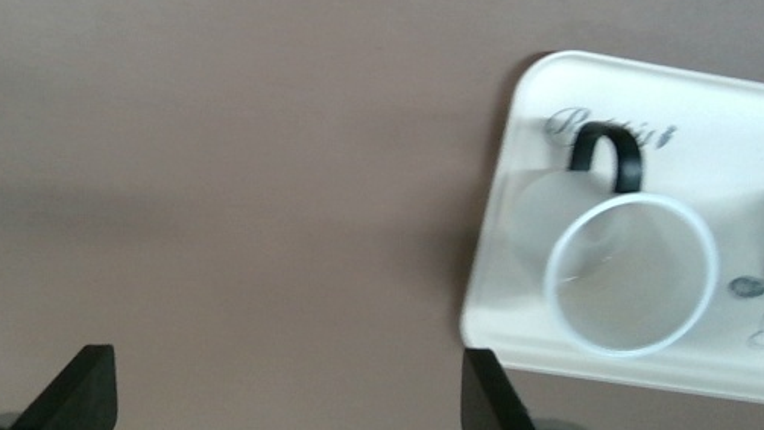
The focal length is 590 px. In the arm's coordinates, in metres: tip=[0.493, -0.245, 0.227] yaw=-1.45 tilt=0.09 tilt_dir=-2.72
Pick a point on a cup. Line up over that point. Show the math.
Cup: pixel (626, 257)
Going straight down, the gripper lands at: (300, 190)
Gap right in the image ≈ 0.218 m
Gap up in the image ≈ -0.049 m
Image right, in the arm's axes = (cos(yaw), sin(yaw)) = (cos(-1.45), sin(-1.45)) = (0.121, -0.993)
Image up, in the arm's axes = (-sin(yaw), cos(yaw)) = (0.993, 0.121)
Move = gap right × image right + gap up × image up = 0.218 × (0.121, -0.993) + (-0.049) × (0.993, 0.121) = (-0.022, -0.222) m
New position = tip + move = (0.493, -0.245) + (-0.022, -0.222) = (0.471, -0.467) m
Distance to move = √((-0.022)² + (-0.222)²) = 0.223 m
Lined up to begin with (within 0.02 m)? 0.223 ≥ 0.02, so no
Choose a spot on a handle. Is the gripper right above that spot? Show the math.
Handle: pixel (591, 131)
Going straight down, the gripper lands at: (300, 190)
Gap right in the image ≈ 0.179 m
Gap up in the image ≈ 0.040 m
Image right, in the arm's axes = (cos(yaw), sin(yaw)) = (cos(-1.45), sin(-1.45)) = (0.121, -0.993)
Image up, in the arm's axes = (-sin(yaw), cos(yaw)) = (0.993, 0.121)
Move = gap right × image right + gap up × image up = 0.179 × (0.121, -0.993) + 0.040 × (0.993, 0.121) = (0.061, -0.173) m
New position = tip + move = (0.493, -0.245) + (0.061, -0.173) = (0.554, -0.418) m
Distance to move = √(0.061² + (-0.173)²) = 0.183 m
Lined up (within 0.02 m)? 0.183 ≥ 0.02, so no
